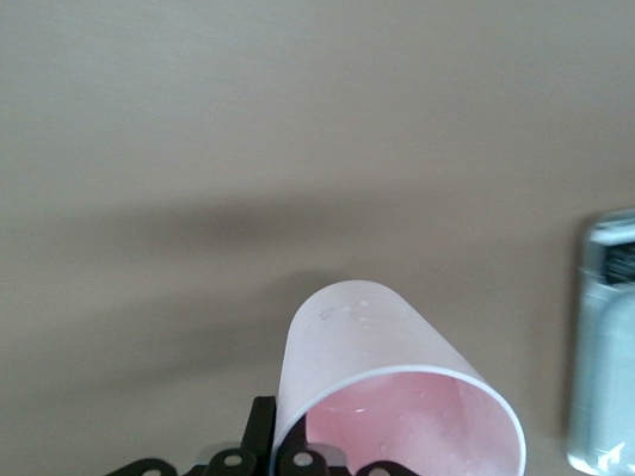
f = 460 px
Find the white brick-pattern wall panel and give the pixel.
Not visible
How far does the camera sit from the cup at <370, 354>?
5.4 inches
